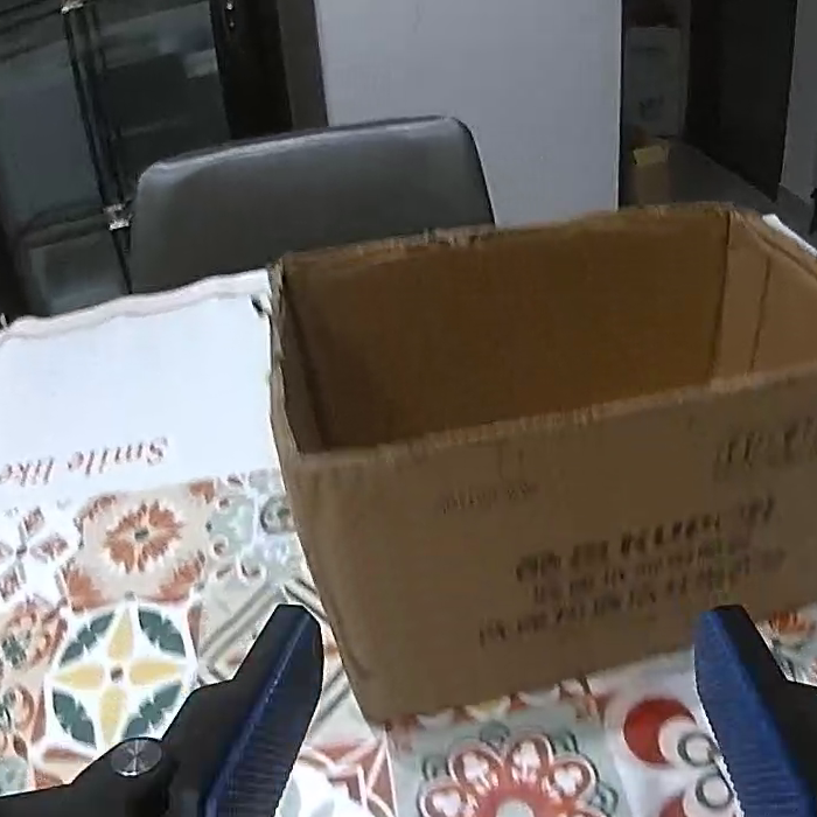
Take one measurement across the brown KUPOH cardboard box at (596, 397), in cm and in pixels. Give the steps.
Physical size: about 20.1 cm
Endpoints: (561, 224), (649, 653)
Size in pixels = sqrt((649 - 561)^2 + (653 - 224)^2) = 438 px
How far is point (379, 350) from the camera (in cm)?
33.9
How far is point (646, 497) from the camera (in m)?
0.236
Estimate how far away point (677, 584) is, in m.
0.276
